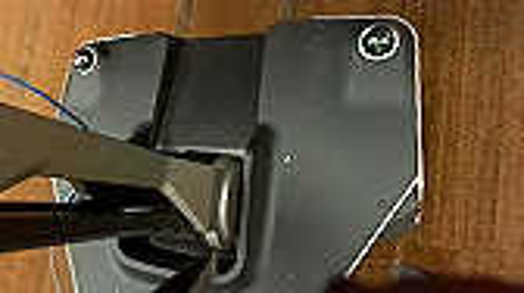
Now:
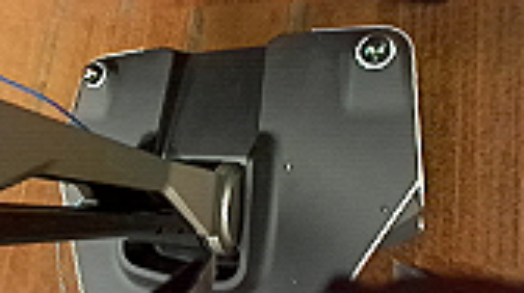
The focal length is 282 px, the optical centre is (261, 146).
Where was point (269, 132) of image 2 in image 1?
[268, 125]
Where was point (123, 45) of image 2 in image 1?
[109, 27]
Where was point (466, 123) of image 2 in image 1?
[450, 113]
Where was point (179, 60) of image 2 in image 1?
[173, 46]
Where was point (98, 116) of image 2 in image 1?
[89, 105]
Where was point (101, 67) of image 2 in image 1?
[91, 51]
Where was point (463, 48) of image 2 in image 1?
[451, 36]
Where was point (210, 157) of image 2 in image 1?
[207, 148]
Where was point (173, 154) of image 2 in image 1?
[168, 145]
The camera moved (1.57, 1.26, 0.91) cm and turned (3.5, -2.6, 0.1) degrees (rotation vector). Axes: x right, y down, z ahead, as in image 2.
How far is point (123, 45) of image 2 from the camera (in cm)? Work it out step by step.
Match in image 1: (109, 27)
Lens distortion: small
Corrected for the turn = (109, 27) rotated by (-3.5, 2.6, -0.1) degrees = (128, 49)
Shift in x = 128 − 123 = 5 px, too small to triangulate
Depth by eye ≈ 94.9 cm
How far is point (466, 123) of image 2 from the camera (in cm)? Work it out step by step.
Match in image 1: (450, 113)
Lens distortion: small
Corrected for the turn = (450, 113) rotated by (-3.5, 2.6, -0.1) degrees = (468, 129)
Shift in y = 129 − 123 = 6 px, too small to triangulate
Depth by eye ≈ 62.4 cm
